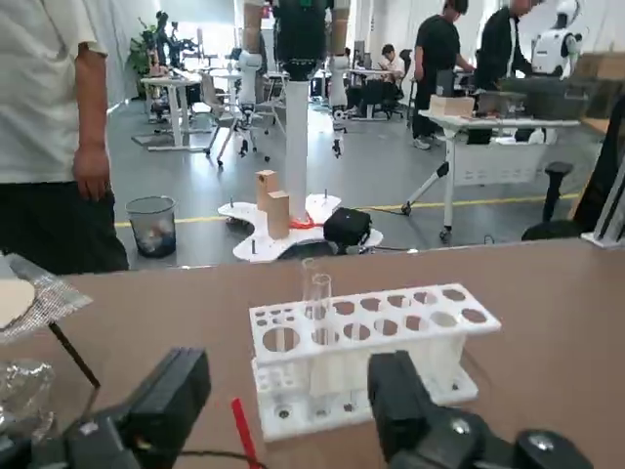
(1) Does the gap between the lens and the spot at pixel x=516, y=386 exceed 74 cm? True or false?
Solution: false
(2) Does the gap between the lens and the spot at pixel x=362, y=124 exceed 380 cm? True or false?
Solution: true
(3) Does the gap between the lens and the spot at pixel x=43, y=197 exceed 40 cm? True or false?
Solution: true
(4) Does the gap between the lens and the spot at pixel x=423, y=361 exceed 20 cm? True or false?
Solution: true
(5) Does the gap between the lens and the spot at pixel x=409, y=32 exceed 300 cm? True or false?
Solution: true
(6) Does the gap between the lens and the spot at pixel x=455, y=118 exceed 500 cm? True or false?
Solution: false
